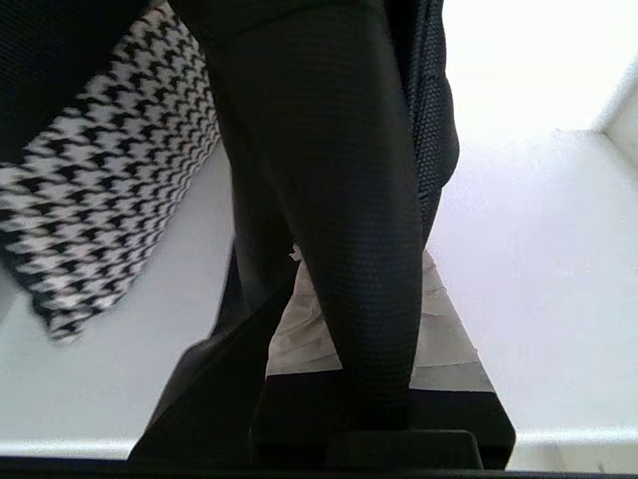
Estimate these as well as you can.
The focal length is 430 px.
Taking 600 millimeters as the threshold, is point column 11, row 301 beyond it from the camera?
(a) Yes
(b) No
(b) No
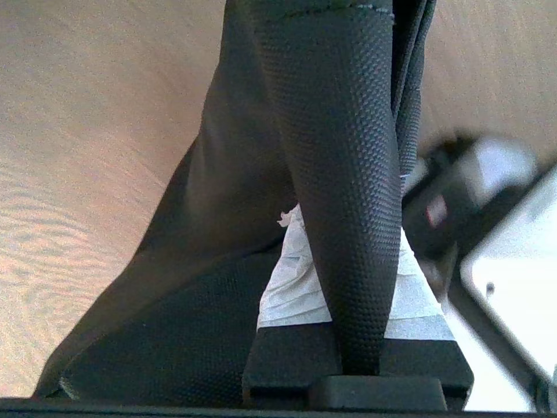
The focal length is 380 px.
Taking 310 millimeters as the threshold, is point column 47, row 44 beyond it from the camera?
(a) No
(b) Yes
(b) Yes
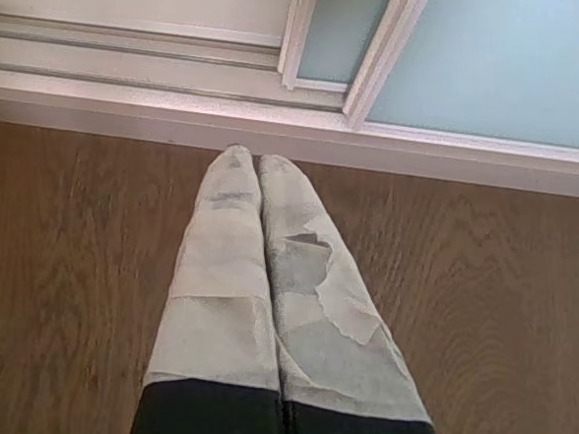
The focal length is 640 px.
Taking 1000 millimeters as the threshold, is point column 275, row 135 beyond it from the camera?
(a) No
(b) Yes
(a) No
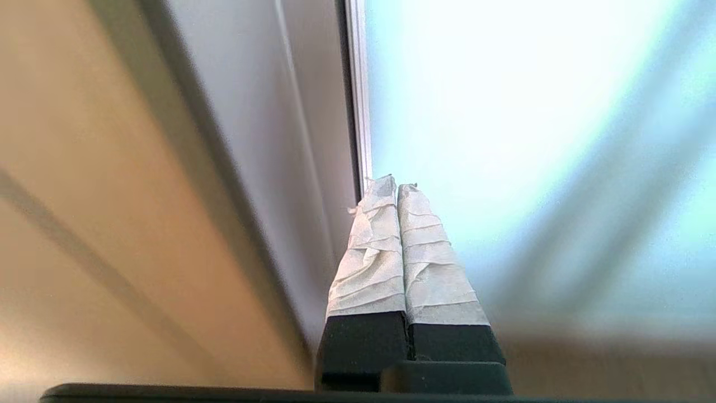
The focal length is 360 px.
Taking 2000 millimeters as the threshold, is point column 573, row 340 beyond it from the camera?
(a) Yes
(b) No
(b) No
